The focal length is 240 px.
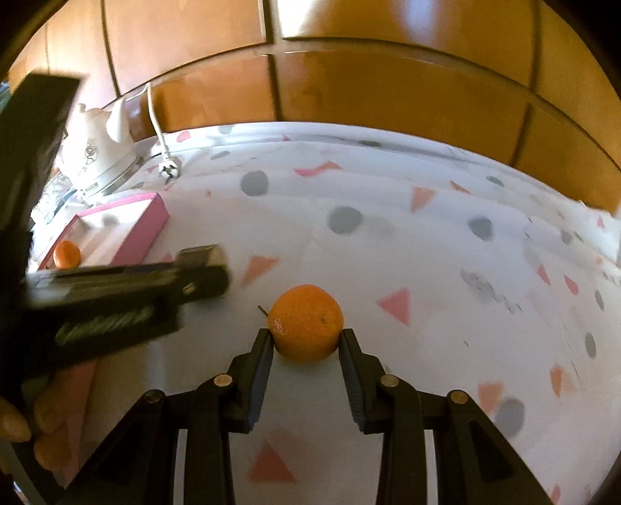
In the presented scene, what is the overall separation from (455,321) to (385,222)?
0.101 m

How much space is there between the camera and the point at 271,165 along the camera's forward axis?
0.869ft

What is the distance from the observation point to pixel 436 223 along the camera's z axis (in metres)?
0.193

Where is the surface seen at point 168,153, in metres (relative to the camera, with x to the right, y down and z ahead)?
(-0.190, -0.163, 0.263)

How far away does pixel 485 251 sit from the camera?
17.3 cm

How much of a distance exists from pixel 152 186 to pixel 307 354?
32.0 cm

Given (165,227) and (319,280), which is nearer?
(319,280)

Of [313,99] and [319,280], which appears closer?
[319,280]

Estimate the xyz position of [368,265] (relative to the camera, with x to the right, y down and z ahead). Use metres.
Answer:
(0.046, -0.004, 0.172)

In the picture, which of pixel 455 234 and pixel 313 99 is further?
pixel 313 99

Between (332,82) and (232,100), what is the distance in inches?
6.50

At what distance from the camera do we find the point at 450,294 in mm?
153

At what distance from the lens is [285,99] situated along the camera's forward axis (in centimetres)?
29.3

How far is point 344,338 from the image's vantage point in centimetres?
10.9

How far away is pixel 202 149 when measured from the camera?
33.4cm

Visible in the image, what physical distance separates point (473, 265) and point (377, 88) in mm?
261

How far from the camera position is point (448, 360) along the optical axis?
0.124 metres

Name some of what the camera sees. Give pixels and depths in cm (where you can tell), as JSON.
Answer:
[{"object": "white electric kettle", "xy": [96, 156]}, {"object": "orange tangerine", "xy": [306, 321], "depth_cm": 10.8}]
